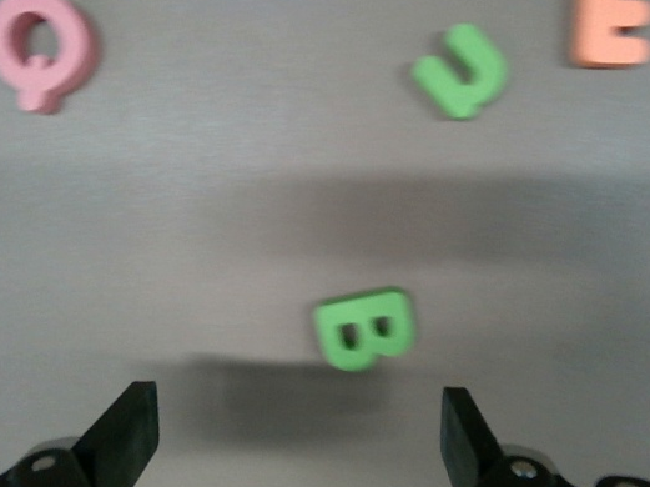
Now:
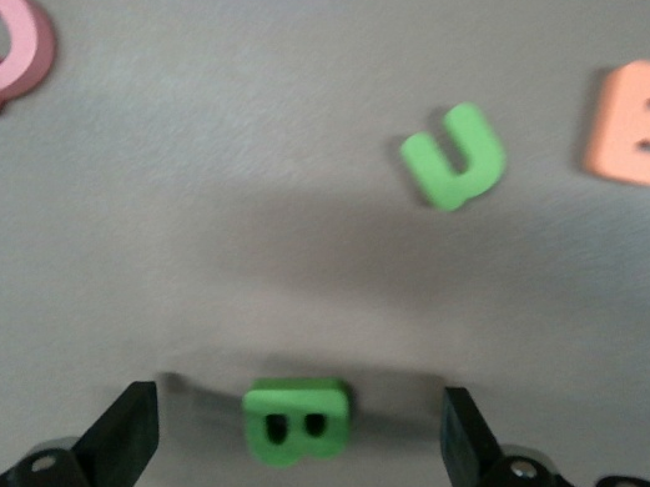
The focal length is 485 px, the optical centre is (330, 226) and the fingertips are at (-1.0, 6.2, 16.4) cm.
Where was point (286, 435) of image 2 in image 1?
[357, 340]
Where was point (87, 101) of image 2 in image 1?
[129, 89]
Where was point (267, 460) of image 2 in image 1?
[345, 363]
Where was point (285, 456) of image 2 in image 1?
[359, 357]
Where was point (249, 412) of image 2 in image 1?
[322, 326]
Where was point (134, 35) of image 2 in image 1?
[164, 22]
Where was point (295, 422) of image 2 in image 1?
[363, 328]
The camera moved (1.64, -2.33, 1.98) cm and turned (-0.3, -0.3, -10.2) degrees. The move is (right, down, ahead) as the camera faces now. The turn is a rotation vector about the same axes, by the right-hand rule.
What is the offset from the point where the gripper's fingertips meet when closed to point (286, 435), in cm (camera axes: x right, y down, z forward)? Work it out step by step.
Match in image 1: (357, 340)
Lens distortion: small
Without the rotation = (357, 340) rotated by (0.3, 0.3, 10.2) degrees = (339, 341)
Disparity in y = 341 - 435 = -94 px
Pixels from centre = 341 - 226 = 115 px
Depth = (focal length * move down - pixels from centre * move ahead) / disparity = (485 * (-2.33) - 115 * 1.98) / (-94) = (-1130.05 - 227.7) / (-94) = -1357.75 / (-94) = 14.4 cm
Right of the camera = (x - centre x) * depth / focal length = (286 - 330) * 14.4 / 485 = -1.3 cm
Down from the camera = (y - centre y) * depth / focal length = (435 - 226) * 14.4 / 485 = 6.2 cm
Offset = (right, down, depth) - fingertips = (-1.3, 6.2, 14.4) - (-1.0, 6.2, 16.4) = (-0.3, 0.0, -2.0) cm
Between the fingers? yes
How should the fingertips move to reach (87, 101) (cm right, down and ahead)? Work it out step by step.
Match in image 1: (129, 89)
Lens distortion: small
Without the rotation = (129, 89) rotated by (0.3, 0.3, 10.2) degrees = (159, 53)
Disparity in x = 159 - 87 = 72 px
Pixels from centre = 159 - 330 = -171 px
Depth = (focal length * move right - pixels from centre * move ahead) / disparity = (485 * 1.64 - (-171) * 1.98) / 72 = (795.4 - (-338.58)) / 72 = 1133.98 / 72 = 15.7 cm
Right of the camera = (x - centre x) * depth / focal length = (87 - 330) * 15.7 / 485 = -7.9 cm
Down from the camera = (y - centre y) * depth / focal length = (101 - 226) * 15.7 / 485 = -4.0 cm
Offset = (right, down, depth) - fingertips = (-7.9, -4.0, 15.7) - (-1.0, 6.2, 16.4) = (-6.9, -10.2, -0.7) cm
Between the fingers? no
